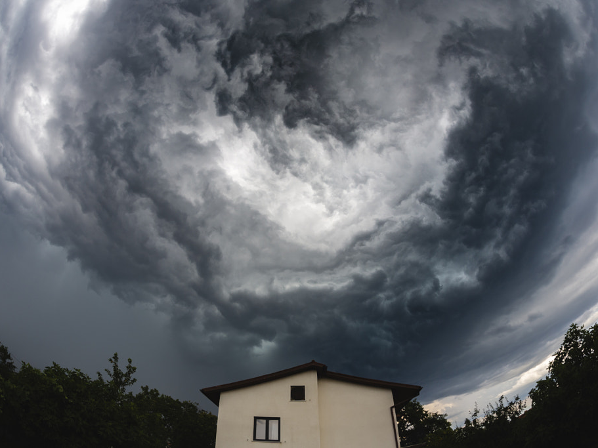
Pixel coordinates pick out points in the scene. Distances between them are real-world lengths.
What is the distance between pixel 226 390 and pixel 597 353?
884 inches

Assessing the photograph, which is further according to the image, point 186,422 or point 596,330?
point 186,422

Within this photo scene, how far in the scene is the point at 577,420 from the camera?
1596 centimetres

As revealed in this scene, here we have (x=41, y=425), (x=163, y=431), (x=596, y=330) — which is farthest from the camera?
(x=163, y=431)

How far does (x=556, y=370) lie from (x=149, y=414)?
122ft

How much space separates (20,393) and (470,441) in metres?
21.3

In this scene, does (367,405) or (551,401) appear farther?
(367,405)

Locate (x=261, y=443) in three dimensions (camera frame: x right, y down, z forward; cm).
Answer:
(-246, 1456, 2255)

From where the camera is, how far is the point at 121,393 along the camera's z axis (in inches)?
761

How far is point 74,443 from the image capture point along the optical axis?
15.1m

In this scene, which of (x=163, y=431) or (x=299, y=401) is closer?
(x=299, y=401)

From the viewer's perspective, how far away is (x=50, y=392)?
1524 centimetres

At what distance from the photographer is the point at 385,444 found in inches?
913

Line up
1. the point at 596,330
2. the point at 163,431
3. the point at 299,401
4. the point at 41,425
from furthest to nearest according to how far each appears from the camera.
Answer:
the point at 163,431 > the point at 299,401 > the point at 596,330 > the point at 41,425

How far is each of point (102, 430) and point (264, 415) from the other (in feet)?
34.6

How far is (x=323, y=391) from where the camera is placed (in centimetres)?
2501

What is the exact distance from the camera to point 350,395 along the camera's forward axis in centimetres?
2481

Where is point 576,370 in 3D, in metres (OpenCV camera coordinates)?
(13.98, 7.38, 16.74)

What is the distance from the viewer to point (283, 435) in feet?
74.3

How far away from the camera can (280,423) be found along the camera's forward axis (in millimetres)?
23131

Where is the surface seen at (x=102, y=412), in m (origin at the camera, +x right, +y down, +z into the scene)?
(-9.54, 9.18, 16.73)

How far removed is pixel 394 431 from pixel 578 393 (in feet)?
39.3

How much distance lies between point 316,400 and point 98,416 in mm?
13325
